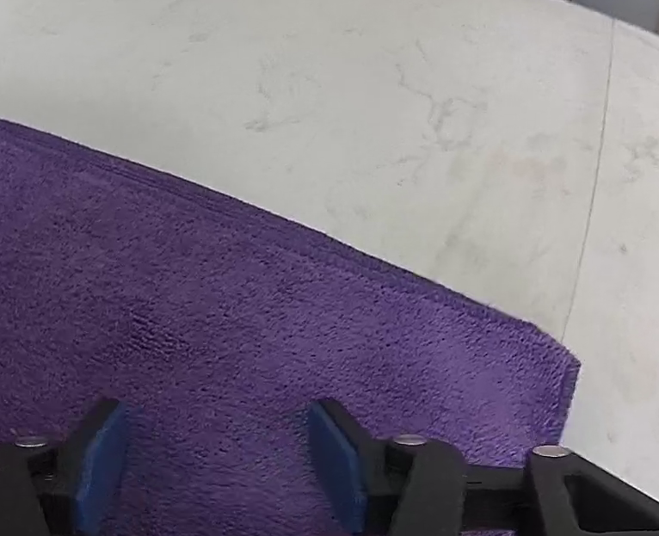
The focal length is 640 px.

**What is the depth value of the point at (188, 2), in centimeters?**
34.7 centimetres

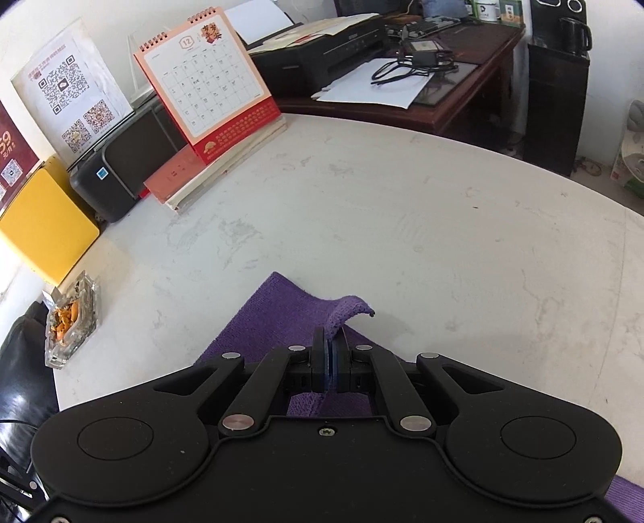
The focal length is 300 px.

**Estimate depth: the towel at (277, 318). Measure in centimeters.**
25.7 centimetres

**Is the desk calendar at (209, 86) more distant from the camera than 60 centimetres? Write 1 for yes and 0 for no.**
0

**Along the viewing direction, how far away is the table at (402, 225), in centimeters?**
29.3 centimetres

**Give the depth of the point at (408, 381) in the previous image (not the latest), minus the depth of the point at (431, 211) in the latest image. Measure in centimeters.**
-12.5 centimetres

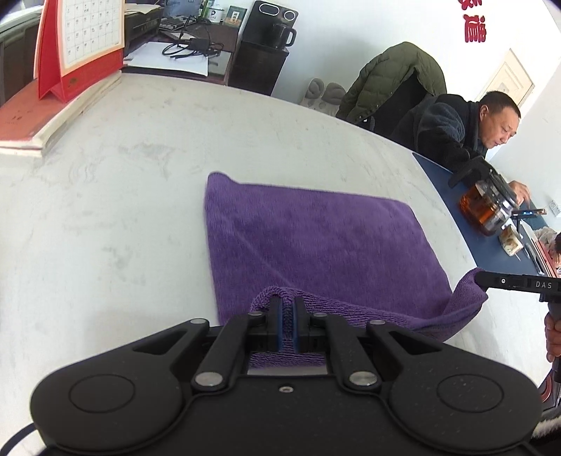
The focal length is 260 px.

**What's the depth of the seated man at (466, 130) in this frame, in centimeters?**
80.1 centimetres

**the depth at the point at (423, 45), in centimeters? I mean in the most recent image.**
141.3 centimetres

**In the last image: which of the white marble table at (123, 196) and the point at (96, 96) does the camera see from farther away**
the point at (96, 96)

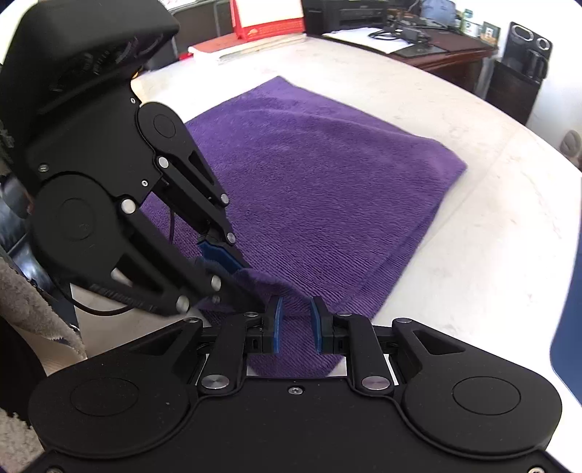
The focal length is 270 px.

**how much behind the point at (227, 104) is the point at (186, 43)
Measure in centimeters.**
18.5 centimetres

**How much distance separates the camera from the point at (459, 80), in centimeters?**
110.0 centimetres

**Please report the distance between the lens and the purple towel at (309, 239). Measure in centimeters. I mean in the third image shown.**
27.9 centimetres

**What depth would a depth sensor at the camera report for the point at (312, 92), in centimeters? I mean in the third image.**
169.8 centimetres

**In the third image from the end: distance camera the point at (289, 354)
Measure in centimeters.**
9.4 centimetres

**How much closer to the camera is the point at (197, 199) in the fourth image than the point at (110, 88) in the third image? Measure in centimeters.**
17.5 centimetres

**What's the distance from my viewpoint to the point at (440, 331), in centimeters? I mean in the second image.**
22.0 centimetres

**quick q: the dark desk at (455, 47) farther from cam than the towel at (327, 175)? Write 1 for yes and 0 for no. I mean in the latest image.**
1

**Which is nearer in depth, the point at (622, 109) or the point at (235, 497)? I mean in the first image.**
the point at (235, 497)

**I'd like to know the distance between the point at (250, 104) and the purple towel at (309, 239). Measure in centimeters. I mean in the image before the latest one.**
30.3 centimetres

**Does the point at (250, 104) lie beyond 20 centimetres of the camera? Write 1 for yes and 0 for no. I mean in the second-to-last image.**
1

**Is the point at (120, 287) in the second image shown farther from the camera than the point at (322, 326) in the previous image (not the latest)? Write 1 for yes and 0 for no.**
1

